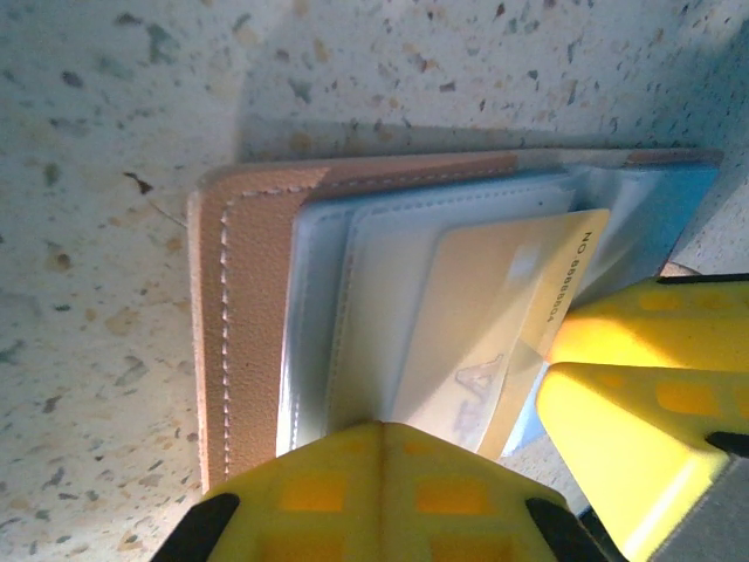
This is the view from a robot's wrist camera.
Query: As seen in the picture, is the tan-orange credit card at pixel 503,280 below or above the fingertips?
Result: above
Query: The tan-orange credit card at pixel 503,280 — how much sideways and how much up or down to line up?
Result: right: 3 centimeters, then up: 3 centimeters
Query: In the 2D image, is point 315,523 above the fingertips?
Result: no
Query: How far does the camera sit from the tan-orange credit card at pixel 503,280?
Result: 10 centimeters
